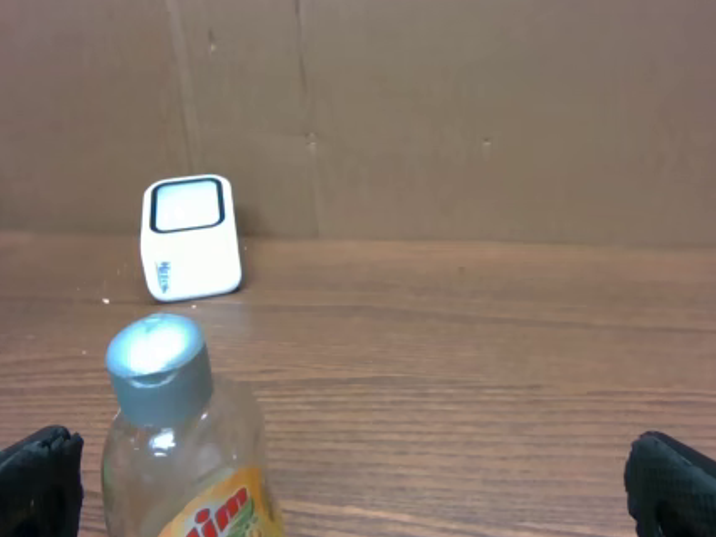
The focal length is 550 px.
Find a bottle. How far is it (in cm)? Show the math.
Location: (191, 512)
Edge pixels: (108, 437), (260, 437)
Span in pixels = 260 − 108 = 152 px
Physical span ≈ 5.2 cm
Distance = focal length × physical span ÷ span in pixels = 550 × 5.2 ÷ 152 = 18.8 cm
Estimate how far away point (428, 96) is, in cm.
56.4
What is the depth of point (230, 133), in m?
0.621
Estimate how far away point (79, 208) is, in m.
0.705
